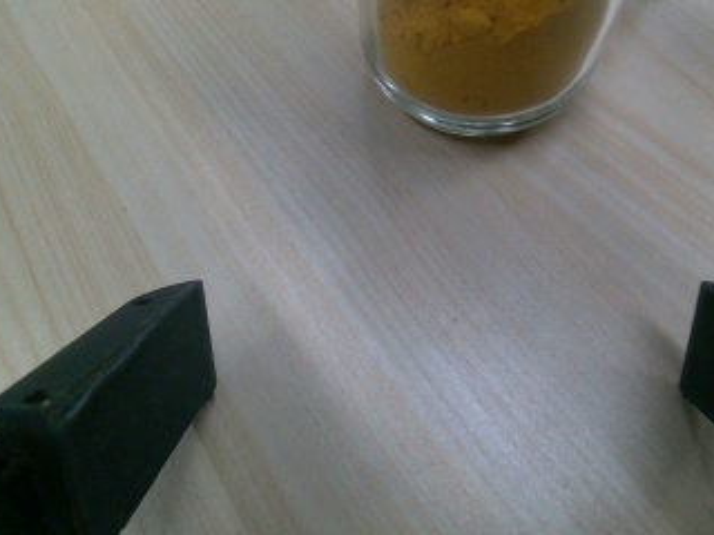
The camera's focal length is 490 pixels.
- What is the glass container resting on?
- The glass container is resting on a light wood-grain surface.
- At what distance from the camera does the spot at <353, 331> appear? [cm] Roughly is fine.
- Roughly 14 cm.
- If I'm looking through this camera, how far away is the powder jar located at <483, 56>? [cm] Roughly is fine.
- Roughly 14 cm.
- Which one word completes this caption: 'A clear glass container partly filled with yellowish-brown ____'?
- Powder
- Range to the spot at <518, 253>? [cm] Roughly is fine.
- Roughly 15 cm.
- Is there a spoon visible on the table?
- No, there isn't.
